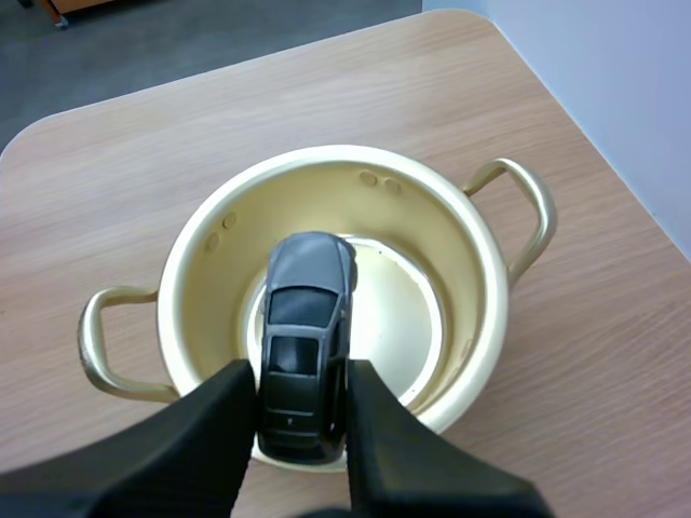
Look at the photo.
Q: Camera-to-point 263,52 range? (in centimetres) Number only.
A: 151.4
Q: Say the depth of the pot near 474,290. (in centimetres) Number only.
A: 20.1
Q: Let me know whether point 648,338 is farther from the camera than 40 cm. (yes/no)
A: No
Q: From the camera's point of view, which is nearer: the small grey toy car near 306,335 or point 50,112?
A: small grey toy car near 306,335
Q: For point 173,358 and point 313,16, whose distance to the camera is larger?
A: point 313,16
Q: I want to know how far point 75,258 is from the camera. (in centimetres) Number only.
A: 29.9
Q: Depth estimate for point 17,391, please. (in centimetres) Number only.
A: 25.6
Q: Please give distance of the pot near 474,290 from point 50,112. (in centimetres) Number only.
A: 174.9
